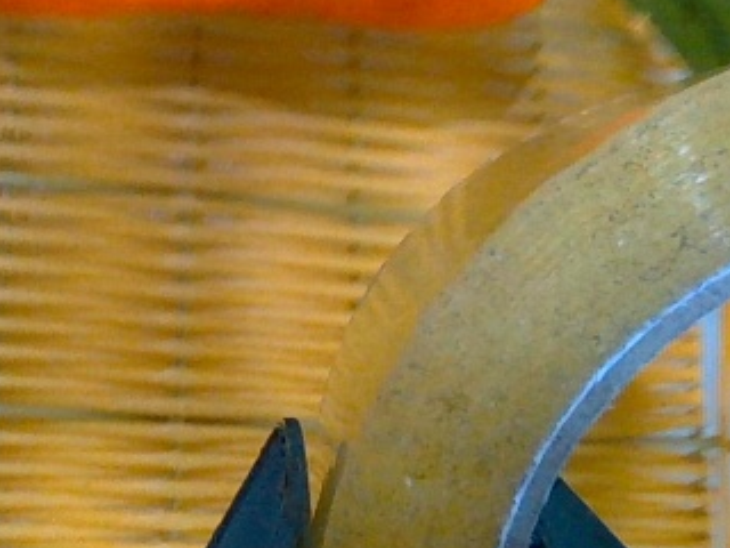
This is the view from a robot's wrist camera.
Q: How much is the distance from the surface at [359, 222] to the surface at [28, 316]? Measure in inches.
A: 2.7in.
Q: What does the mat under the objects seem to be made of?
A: It seems to be made of thin strips of bamboo or a similar woody material.
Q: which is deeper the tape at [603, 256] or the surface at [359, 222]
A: The surface at [359, 222].
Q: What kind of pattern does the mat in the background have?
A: Thin horizontal slats
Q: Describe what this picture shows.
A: A roll of clear yellowish tape stands close to the camera between dark gripper tips, over a yellow-brown slatted mat, with part of an orange object at the top and something green in the top right corner.
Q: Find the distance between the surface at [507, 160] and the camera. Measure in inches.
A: 3.8in.
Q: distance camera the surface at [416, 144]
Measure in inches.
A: 7.5in.
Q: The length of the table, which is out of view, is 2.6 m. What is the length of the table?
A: 2.6 m
